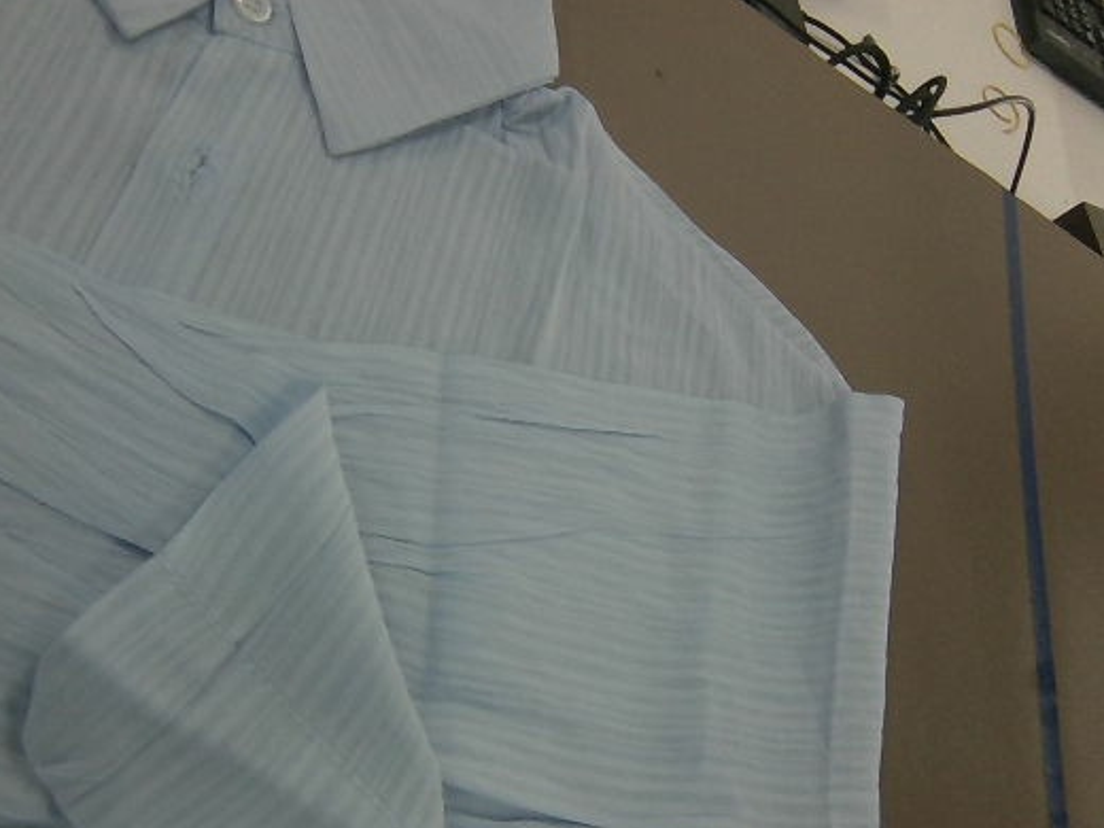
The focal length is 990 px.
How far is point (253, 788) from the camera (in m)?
0.224
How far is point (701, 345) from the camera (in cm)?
35.6
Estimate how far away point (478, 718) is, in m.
0.259
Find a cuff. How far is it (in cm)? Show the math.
Location: (226, 737)
Edge pixels: (52, 791), (403, 685)
Size in the image = sqrt((403 - 52)^2 + (791 - 685)^2) = 367 px
Real size ≈ 7.9 cm
Distance from the camera = focal length * real size / size in the image = 990 * 7.9 / 367 = 21.3 cm
